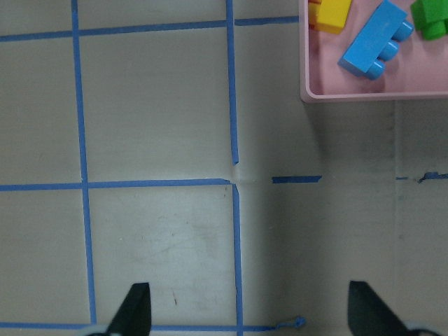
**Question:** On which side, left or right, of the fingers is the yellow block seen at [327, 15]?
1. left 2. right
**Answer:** 2

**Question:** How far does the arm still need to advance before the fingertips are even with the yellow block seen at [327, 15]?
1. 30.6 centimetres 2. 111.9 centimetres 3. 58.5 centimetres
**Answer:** 1

